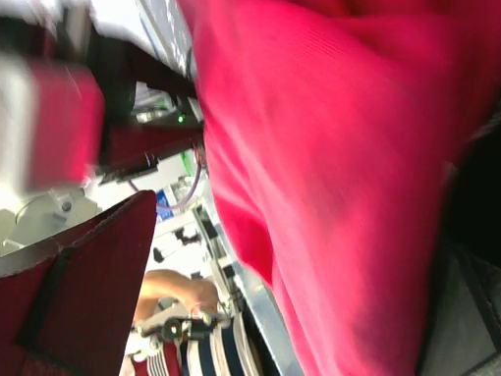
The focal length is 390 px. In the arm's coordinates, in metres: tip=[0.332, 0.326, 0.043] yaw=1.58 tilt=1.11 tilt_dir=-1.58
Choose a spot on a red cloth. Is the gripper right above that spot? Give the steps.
Red cloth: pixel (359, 29)
Going straight down, the gripper lands at: (341, 161)
Gap right in the image ≈ 0.020 m
Gap up in the image ≈ 0.079 m
Image right, in the arm's axes = (cos(yaw), sin(yaw)) = (cos(1.58), sin(1.58)) = (-0.009, 1.000)
Image up, in the arm's axes = (-sin(yaw), cos(yaw)) = (-1.000, -0.009)
Move = gap right × image right + gap up × image up = 0.020 × (-0.009, 1.000) + 0.079 × (-1.000, -0.009) = (-0.079, 0.019) m
Target = tip + move = (0.332, 0.326) + (-0.079, 0.019) = (0.253, 0.345) m
Length of the move = √((-0.079)² + 0.019²) = 0.081 m
Lined up (within 0.02 m)? 0.081 ≥ 0.02, so no
